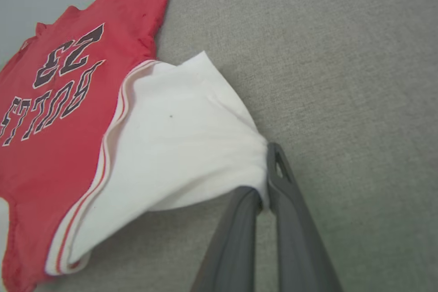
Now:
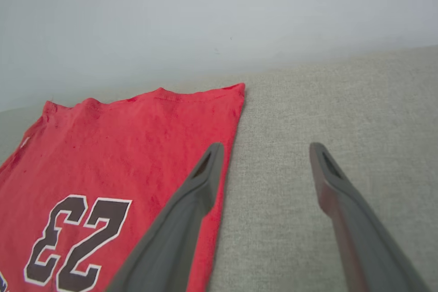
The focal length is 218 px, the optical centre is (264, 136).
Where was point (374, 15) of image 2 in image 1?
out of view
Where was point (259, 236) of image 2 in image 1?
[193, 4]
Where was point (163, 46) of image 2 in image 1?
out of view
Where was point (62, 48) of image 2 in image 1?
[36, 0]
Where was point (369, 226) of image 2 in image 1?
on the gripper
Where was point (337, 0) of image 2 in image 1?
out of view
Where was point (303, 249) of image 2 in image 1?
out of view
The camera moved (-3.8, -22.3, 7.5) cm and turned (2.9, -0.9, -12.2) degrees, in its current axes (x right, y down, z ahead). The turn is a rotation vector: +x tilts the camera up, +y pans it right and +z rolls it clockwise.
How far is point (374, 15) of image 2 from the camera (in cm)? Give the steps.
In image 1: out of view, so can't triangulate
Depth: about 36.8 cm
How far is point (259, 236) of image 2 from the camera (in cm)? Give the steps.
In image 1: (193, 4)
Lens distortion: small
With the camera's turn undone = (193, 4) rotated by (-2.9, 0.9, 12.2) degrees = (226, 8)
Shift in y = 8 - 236 = -228 px
Pixels from centre = 8 - 136 = -128 px
Depth = (focal length * move down - pixels from centre * move ahead) / shift = (218 * (-22.3) - (-128) * 7.5) / (-228) = (-4861.4 - (-960)) / (-228) = -3901.4 / (-228) = 17.1 cm
